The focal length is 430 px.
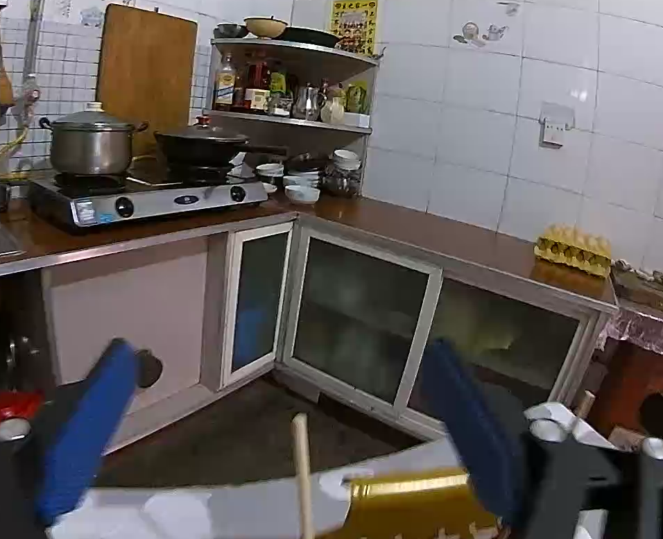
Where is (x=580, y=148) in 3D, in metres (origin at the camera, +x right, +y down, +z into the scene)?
(1.008, -0.447, 1.452)

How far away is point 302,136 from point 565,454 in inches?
80.79

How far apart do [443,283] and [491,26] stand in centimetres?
111.9

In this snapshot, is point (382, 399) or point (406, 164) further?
point (406, 164)

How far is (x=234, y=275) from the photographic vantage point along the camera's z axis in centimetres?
132.5

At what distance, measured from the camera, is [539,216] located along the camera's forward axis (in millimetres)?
1605

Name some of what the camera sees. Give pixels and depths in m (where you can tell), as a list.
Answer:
- pale wooden chopstick (304, 519)
- wok (195, 150): 1.277 m
- L-shaped kitchen counter (417, 220)
- egg tray (573, 245): 1.306 m

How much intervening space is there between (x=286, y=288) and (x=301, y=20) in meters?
1.406

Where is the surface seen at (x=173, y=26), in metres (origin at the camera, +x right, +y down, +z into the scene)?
(-0.603, -0.953, 1.403)

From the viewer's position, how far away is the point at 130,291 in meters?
1.053

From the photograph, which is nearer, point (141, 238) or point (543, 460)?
point (543, 460)

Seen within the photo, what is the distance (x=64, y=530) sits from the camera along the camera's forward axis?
0.250 m

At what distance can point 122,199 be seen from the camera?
38.11 inches

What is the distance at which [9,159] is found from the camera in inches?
41.11

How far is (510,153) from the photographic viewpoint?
1616 mm

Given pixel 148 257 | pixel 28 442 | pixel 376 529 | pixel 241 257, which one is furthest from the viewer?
pixel 241 257

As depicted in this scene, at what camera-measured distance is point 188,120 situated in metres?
1.641

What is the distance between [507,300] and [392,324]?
15.85 inches
